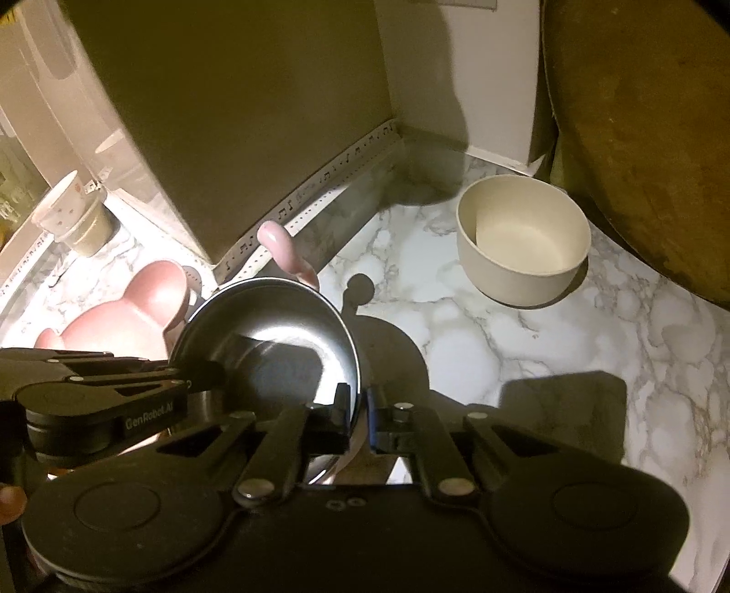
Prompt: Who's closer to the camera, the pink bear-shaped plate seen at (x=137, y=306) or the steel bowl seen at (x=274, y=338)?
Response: steel bowl

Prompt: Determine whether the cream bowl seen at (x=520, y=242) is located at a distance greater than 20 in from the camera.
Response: no

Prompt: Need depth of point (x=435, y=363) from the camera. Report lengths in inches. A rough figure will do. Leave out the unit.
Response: 10

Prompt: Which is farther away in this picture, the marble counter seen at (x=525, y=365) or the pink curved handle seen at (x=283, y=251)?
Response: marble counter

